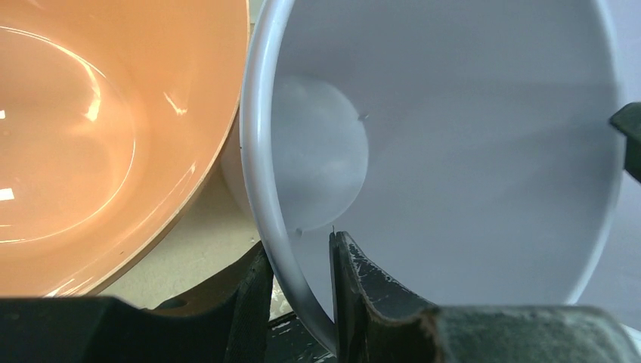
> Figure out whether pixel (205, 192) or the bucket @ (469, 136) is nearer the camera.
The bucket @ (469, 136)
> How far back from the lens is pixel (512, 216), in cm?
About 22.9 centimetres
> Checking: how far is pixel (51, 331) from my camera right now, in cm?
About 3.1 centimetres
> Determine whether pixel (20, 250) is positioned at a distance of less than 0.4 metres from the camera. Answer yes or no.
Yes
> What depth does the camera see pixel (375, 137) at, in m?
About 0.260 metres
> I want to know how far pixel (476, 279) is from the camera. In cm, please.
About 21.7 centimetres
